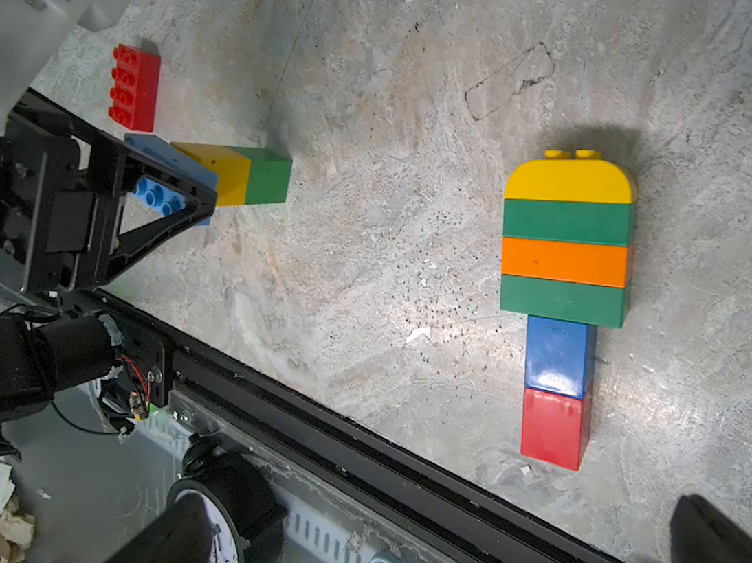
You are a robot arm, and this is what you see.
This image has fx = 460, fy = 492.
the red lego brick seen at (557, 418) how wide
3.5 centimeters wide.
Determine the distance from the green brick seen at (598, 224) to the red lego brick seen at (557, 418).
My estimate is 10.0 centimeters.
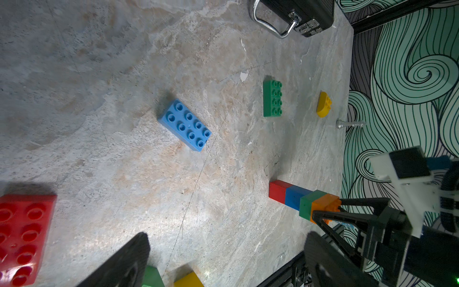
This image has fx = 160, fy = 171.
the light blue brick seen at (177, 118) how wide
3.4 centimeters wide.
